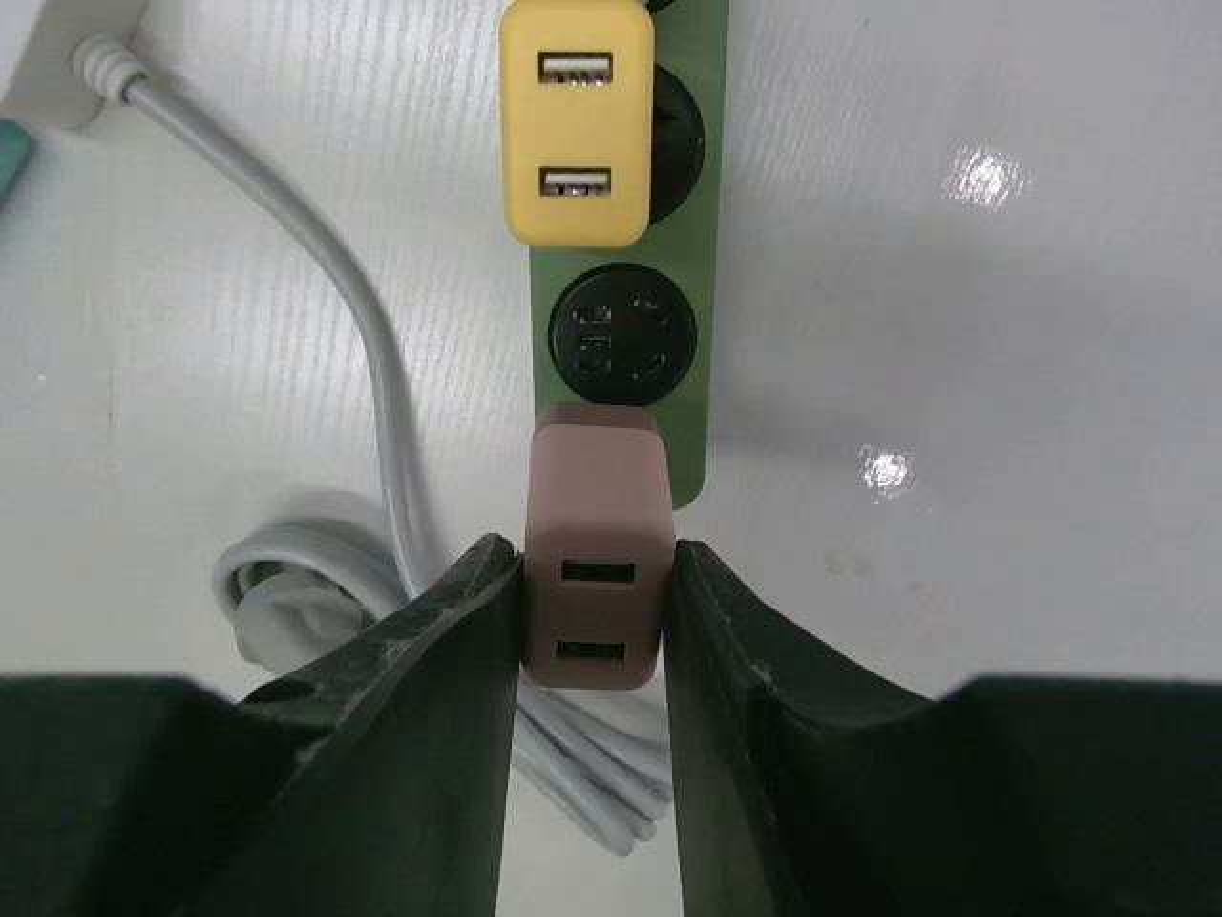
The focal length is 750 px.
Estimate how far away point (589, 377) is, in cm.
19.1
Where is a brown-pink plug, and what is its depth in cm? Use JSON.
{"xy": [596, 547], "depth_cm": 12.2}
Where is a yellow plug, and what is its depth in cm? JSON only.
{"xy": [577, 119], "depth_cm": 12.6}
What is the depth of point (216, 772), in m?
0.031
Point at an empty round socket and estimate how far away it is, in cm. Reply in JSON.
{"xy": [615, 331], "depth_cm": 18.6}
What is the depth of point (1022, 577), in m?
0.245
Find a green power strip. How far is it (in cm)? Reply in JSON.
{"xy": [692, 230], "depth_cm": 18.1}
